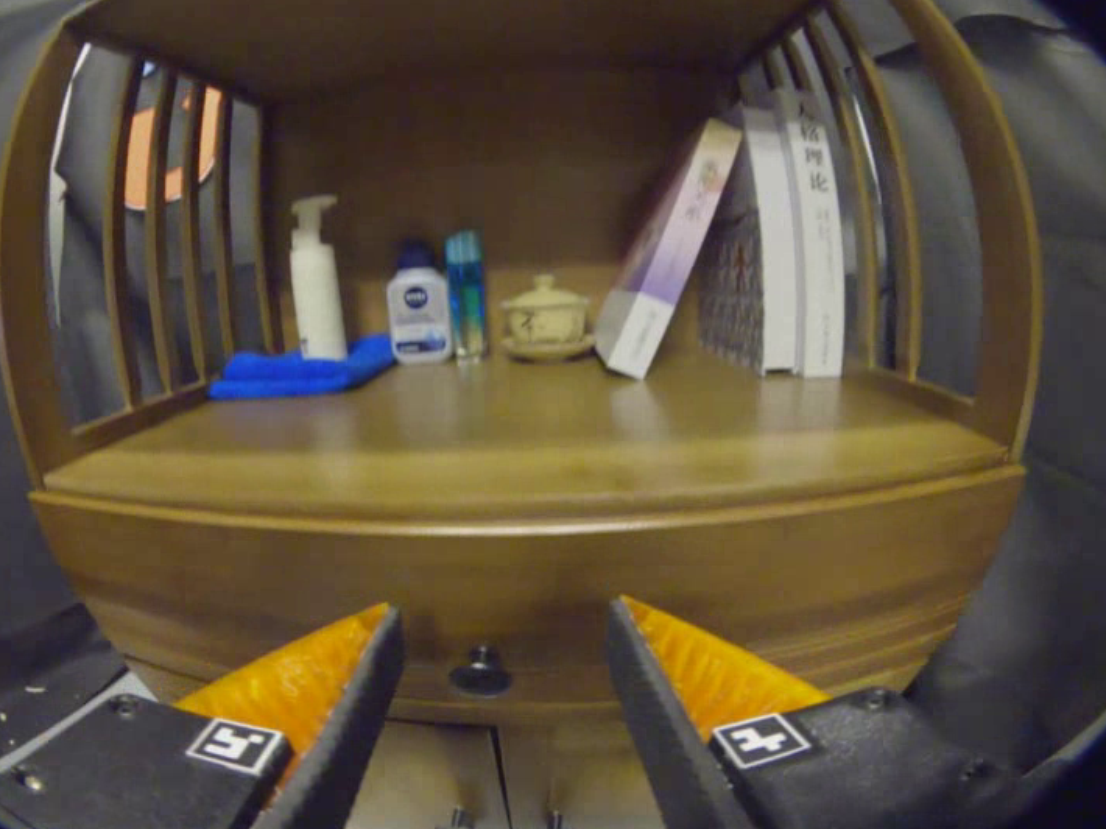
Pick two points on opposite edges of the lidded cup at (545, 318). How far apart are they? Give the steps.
Actual span ≈ 7.5 cm
Edges: (503, 318), (588, 318)
Apparent span = 588 - 503 = 85 px
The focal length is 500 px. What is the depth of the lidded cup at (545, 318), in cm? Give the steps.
Distance = focal length · actual span / apparent span = 500 · 7.5 / 85 = 44.1 cm
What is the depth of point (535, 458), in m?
0.219
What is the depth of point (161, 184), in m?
0.301
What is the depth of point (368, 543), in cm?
17.3
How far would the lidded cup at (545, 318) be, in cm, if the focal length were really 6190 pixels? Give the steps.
Distance = focal length · actual span / apparent span = 6190 · 7.5 / 85 = 546.2 cm
